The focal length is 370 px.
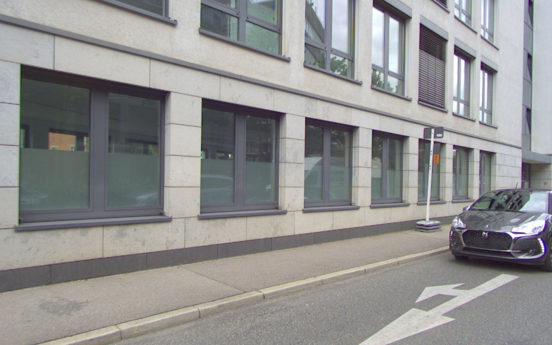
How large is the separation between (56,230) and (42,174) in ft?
2.52

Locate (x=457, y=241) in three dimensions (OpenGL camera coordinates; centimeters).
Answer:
(363, -133, -769)

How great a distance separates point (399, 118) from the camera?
1115 cm

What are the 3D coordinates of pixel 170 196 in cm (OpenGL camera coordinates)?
(-173, -38, -600)

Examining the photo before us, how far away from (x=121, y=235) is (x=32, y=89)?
3.44 m

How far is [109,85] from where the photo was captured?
548 centimetres

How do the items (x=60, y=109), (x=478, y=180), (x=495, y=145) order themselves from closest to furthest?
(x=60, y=109), (x=478, y=180), (x=495, y=145)

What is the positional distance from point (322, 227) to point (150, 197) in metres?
4.25

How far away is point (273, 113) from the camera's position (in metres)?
7.85

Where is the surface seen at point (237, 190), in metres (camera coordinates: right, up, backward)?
(-0.75, -0.33, -7.23)

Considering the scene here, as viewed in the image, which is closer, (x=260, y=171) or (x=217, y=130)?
(x=260, y=171)

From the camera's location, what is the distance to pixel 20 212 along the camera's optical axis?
15.4 ft

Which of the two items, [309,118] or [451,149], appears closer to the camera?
[309,118]

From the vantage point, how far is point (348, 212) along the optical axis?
9358 millimetres

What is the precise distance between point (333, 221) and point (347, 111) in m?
2.62

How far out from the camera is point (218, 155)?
690 cm

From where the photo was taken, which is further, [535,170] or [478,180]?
[535,170]

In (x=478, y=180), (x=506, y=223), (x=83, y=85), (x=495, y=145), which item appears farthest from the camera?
(x=495, y=145)

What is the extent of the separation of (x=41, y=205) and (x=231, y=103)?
3.59 meters

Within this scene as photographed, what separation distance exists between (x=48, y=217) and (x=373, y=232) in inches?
307

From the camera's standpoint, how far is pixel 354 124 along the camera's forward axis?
977 cm

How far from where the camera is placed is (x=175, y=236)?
236 inches

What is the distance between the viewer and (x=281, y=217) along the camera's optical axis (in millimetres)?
7724
